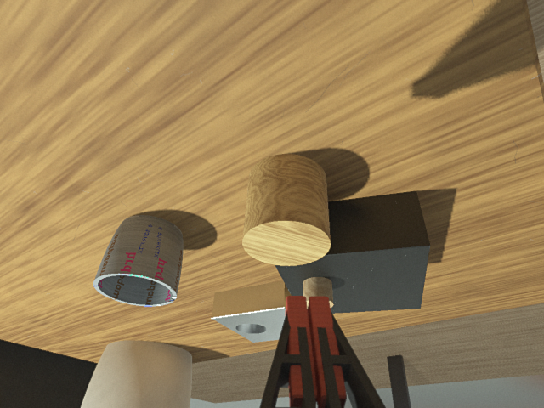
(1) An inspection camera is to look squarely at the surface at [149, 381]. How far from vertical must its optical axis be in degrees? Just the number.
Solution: 85
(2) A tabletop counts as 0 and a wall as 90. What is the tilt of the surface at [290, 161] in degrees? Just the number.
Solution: 90
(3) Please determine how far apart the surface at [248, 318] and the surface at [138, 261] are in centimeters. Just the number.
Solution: 15.6
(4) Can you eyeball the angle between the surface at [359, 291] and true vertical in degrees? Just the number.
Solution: 90
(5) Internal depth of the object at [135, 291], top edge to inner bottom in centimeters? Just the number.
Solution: 4.5
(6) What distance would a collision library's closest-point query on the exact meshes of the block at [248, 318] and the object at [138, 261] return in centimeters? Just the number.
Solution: 9.2
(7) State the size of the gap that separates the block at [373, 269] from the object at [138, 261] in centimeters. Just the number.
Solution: 7.5
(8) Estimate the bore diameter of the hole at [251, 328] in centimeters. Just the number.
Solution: 3.3
